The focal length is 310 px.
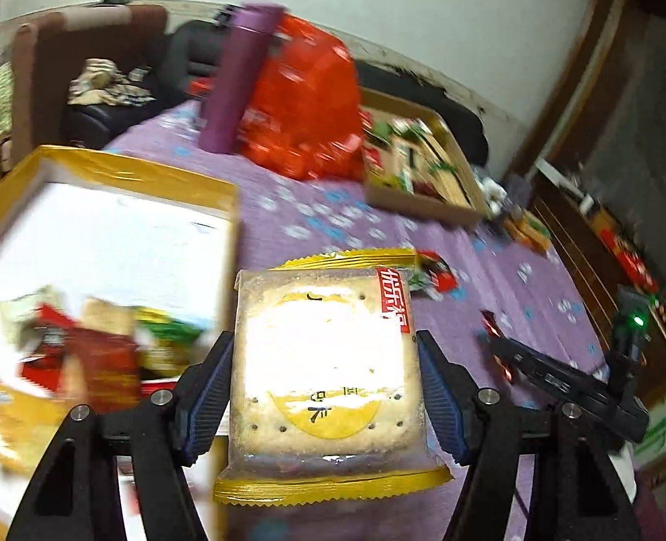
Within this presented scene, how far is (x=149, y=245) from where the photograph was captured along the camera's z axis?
22.8 centimetres

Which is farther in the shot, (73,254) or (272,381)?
(73,254)

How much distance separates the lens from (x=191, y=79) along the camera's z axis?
115.9 centimetres

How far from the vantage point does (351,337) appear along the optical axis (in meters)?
0.113

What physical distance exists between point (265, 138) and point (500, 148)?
1882 mm

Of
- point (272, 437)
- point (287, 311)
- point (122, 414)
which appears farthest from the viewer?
point (287, 311)

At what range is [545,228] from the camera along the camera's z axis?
1.759 ft

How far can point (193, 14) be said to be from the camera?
112.7cm

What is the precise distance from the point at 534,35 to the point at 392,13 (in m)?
0.902

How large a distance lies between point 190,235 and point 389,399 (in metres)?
0.229

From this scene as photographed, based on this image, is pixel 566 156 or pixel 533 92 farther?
pixel 533 92

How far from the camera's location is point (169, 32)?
1.175m

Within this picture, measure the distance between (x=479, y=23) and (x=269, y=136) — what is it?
1.695 metres

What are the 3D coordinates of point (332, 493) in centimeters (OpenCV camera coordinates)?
(0.0, 7.0, 7.8)

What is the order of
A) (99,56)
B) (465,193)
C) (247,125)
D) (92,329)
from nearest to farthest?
(92,329) < (247,125) < (465,193) < (99,56)

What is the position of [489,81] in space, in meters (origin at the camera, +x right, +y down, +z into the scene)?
(0.946, -1.112, 1.393)

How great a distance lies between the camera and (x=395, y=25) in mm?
1233

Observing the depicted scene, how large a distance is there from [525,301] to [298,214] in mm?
362

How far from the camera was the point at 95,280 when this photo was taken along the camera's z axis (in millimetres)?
183

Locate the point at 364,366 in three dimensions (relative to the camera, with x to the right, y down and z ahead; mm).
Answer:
(11, 35, 107)

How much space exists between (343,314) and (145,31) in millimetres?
1763

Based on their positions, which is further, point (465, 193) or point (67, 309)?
point (465, 193)

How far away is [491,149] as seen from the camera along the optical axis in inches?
66.89
